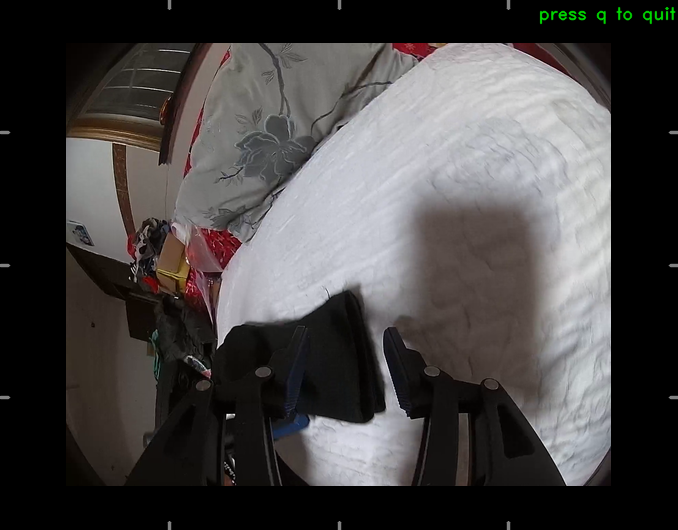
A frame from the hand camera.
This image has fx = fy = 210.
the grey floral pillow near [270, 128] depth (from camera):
27.5 centimetres.
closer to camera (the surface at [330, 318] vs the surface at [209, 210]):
The surface at [330, 318].
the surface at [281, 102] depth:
23.1 centimetres.
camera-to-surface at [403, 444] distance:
11.0 centimetres.
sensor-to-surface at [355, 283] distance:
18.0 centimetres.
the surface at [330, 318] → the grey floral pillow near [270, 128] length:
32.4 centimetres.
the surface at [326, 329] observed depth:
18.1 centimetres.
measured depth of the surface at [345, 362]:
15.6 centimetres.
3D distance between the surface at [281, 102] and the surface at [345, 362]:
36.2 centimetres.
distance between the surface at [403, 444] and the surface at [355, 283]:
13.8 centimetres.
